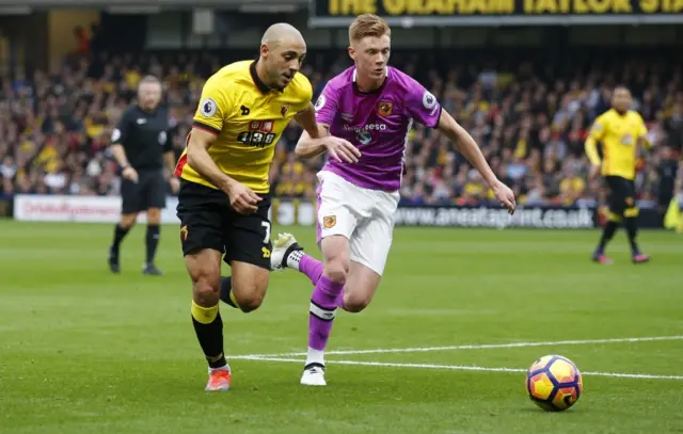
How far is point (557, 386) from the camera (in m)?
14.95
